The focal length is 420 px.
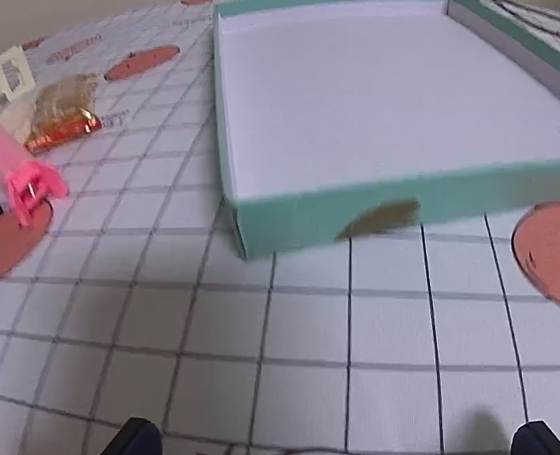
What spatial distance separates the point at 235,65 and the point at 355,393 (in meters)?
0.250

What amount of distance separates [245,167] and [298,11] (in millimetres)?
229

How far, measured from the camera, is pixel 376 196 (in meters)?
0.148

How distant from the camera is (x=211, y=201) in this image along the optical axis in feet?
0.630

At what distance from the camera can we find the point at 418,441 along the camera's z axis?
0.349 feet

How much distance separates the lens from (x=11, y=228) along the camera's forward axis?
20.7cm

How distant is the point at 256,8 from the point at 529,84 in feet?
0.780

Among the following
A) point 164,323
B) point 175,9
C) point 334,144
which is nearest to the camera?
point 164,323

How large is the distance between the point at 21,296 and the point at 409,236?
17.4 centimetres

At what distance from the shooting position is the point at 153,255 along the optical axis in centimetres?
17.4

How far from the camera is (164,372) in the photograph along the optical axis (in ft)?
0.440

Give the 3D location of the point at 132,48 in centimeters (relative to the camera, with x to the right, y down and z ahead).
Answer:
(-15.1, -18.4, 38.3)

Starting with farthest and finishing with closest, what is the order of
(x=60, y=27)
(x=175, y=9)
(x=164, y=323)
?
(x=60, y=27) → (x=175, y=9) → (x=164, y=323)

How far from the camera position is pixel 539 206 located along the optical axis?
0.548ft

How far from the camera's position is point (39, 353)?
0.479ft

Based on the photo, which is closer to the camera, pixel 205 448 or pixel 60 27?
pixel 205 448

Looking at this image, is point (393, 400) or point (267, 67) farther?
point (267, 67)

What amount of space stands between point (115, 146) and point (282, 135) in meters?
0.104

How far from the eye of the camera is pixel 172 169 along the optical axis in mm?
215

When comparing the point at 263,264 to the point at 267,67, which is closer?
the point at 263,264

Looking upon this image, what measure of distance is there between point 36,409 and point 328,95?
22.0 centimetres

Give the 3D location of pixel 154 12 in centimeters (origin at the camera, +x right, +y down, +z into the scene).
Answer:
(-16.5, -28.0, 47.8)

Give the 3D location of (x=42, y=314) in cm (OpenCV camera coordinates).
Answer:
(-10.4, 3.3, 16.0)
